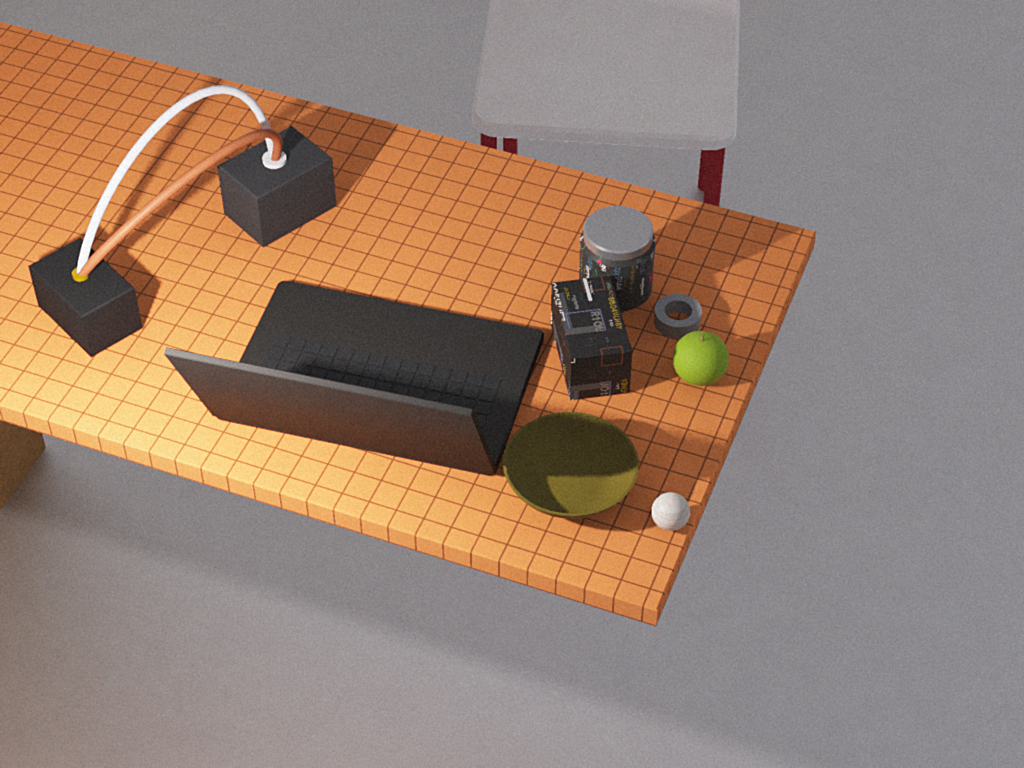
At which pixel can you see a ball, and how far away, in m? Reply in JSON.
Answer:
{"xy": [670, 511], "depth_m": 2.025}

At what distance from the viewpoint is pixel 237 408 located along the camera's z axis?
209.5cm

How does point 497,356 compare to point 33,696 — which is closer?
point 497,356

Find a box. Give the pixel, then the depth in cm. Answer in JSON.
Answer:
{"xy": [590, 338], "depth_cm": 214.6}

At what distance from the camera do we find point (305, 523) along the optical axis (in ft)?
10.703

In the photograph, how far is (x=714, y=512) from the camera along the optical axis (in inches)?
129.04

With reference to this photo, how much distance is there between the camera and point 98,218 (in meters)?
2.191

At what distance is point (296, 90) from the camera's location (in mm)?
4025

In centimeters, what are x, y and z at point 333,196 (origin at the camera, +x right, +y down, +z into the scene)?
(-21.6, -22.6, 237.5)

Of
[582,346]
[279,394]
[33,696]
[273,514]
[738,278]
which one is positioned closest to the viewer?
[279,394]

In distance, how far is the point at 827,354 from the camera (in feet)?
11.555

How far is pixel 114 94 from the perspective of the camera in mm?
2536

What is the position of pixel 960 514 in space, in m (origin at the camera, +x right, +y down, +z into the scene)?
(0.747, 0.217, 3.274)

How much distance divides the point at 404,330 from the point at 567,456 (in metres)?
0.257

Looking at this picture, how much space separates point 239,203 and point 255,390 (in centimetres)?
39.1

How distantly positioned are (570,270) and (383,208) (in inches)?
9.83

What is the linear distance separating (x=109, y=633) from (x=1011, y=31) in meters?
2.292

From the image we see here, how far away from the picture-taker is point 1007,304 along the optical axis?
142.01 inches

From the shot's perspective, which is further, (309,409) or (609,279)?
(609,279)
